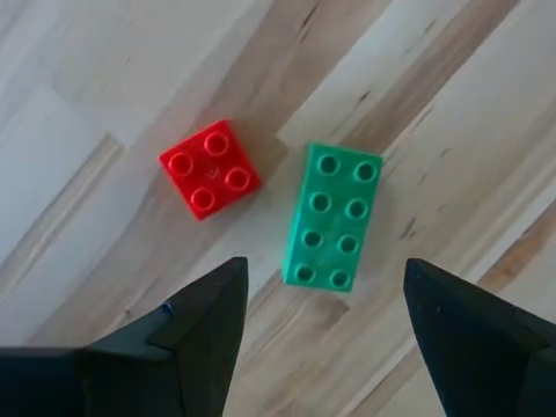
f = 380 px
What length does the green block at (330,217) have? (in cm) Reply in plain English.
It's about 6.1 cm long.
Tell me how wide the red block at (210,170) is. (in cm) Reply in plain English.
My estimate is 3.1 cm.
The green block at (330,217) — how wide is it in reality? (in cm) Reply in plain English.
roughly 3.3 cm
